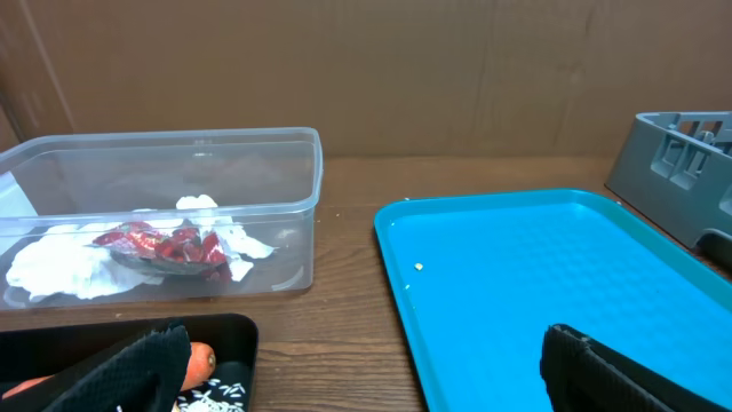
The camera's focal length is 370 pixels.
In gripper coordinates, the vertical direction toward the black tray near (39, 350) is down.
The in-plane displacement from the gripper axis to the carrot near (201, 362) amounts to 11.1 cm to the left and 12.9 cm down.
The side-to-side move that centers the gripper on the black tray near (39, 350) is 22.5 cm to the left.
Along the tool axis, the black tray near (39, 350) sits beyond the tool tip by 11.2 cm.
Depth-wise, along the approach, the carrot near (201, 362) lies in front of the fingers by 10.5 cm.
